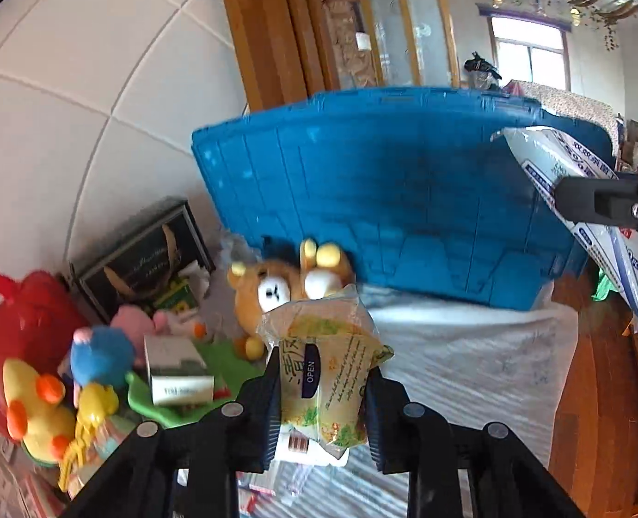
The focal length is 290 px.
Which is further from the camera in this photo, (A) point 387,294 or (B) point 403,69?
(B) point 403,69

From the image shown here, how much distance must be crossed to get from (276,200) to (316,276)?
12.2cm

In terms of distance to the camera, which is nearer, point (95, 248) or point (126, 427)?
point (126, 427)

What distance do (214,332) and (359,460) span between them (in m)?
0.303

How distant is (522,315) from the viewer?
1.105 ft

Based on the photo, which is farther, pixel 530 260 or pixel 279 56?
pixel 279 56

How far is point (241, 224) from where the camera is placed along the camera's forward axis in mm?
481

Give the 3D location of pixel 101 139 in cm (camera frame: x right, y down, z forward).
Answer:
(-51.0, -29.9, 48.2)

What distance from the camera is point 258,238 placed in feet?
1.565

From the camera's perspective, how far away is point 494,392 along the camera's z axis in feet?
0.899

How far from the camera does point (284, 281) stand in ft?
1.198

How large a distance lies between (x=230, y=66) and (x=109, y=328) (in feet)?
2.822

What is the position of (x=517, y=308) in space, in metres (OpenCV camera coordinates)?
(0.286, 0.065, 0.334)

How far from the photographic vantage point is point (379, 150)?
0.277m

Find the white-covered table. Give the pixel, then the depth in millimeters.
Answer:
[459,364], 320 millimeters

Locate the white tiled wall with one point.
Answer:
(67, 110)

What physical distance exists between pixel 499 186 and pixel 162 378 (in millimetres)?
395

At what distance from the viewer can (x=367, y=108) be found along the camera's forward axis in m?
0.263

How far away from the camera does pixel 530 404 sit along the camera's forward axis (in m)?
0.244
